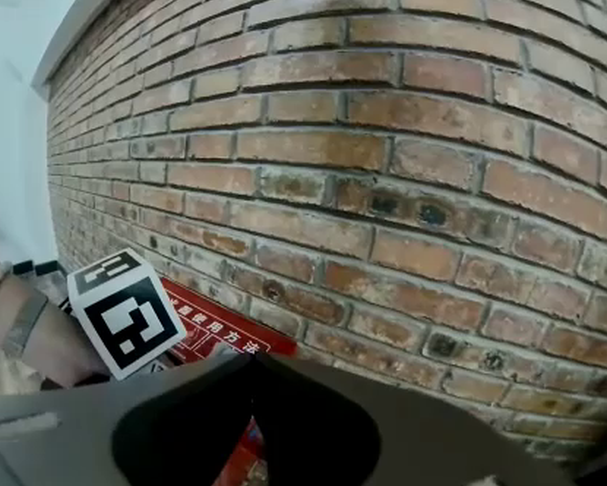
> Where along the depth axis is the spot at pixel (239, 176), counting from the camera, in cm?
about 35.5 cm
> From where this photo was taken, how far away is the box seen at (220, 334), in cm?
about 33.9 cm
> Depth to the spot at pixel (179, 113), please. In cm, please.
about 37.2 cm
